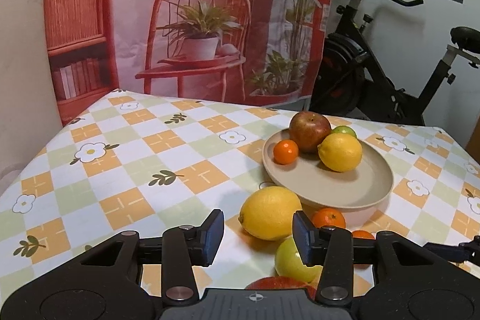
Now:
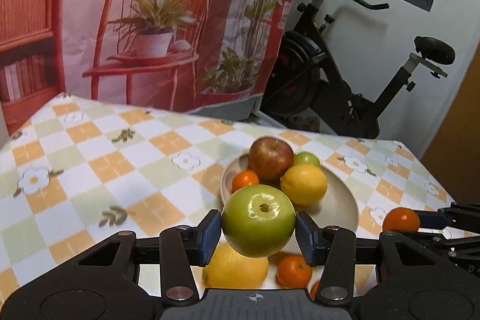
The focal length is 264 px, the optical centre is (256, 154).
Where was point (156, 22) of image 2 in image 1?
[202, 27]
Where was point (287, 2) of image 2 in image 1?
[325, 5]
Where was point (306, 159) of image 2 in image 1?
[343, 131]
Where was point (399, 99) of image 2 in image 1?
[442, 94]
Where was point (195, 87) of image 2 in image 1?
[244, 88]
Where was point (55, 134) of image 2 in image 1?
[111, 118]
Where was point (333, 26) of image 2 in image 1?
[373, 26]
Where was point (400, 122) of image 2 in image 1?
[444, 118]
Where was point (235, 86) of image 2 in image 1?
[283, 87]
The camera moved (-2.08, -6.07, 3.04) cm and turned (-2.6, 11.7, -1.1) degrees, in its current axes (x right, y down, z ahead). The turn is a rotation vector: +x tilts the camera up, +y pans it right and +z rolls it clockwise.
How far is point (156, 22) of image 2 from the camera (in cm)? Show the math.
Match in image 1: (202, 27)
Lens distortion: too large to triangulate
Depth ≈ 73.5 cm
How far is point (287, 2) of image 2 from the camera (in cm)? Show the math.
Match in image 1: (325, 5)
Lens distortion: too large to triangulate
Depth ≈ 113.8 cm
